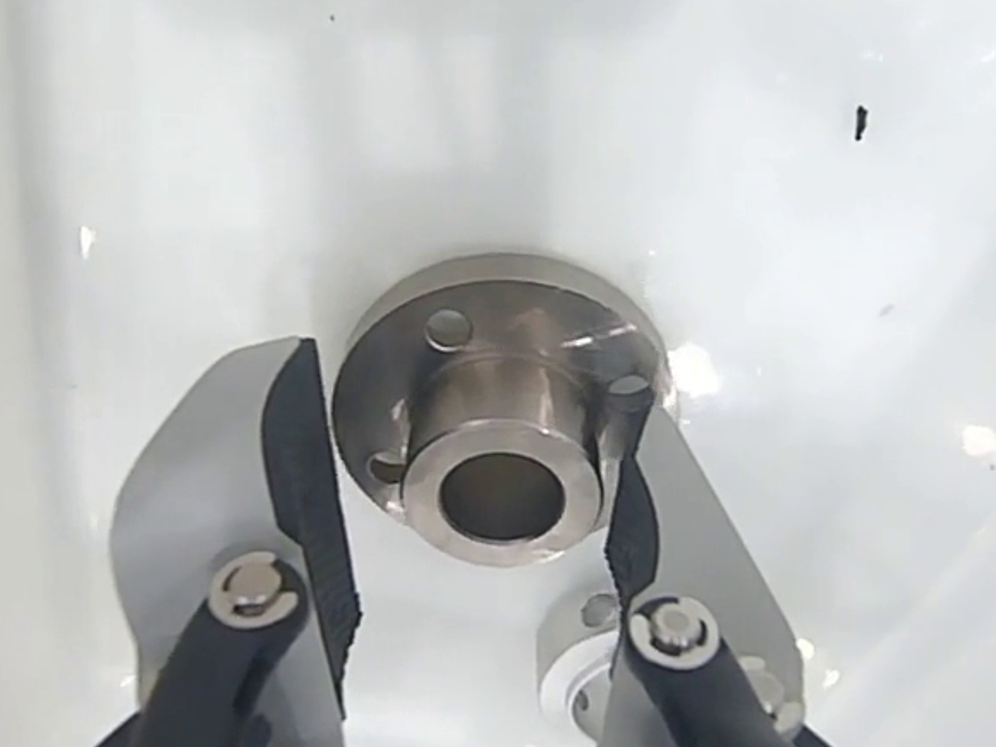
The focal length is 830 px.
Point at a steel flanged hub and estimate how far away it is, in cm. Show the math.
Pixel: (502, 425)
Endpoints: (427, 542), (554, 260)
Size in the image = sqrt((554 - 427)^2 + (542 - 260)^2) = 309 px
True size ≈ 4.6 cm
Depth = focal length * true size / size in the image = 830 * 4.6 / 309 = 12.4 cm
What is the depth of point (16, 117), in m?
0.112
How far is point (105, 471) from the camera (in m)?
0.152
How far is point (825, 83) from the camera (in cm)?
10.6
